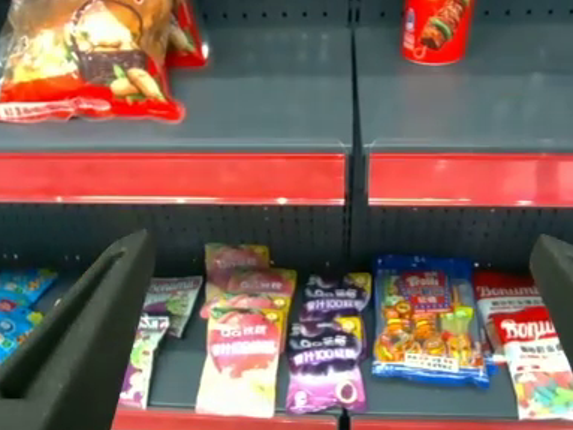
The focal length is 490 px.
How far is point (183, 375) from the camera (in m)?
0.689
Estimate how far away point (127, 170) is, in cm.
38.9
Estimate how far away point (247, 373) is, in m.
0.666
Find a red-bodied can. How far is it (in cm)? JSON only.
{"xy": [448, 36], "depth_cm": 46.6}
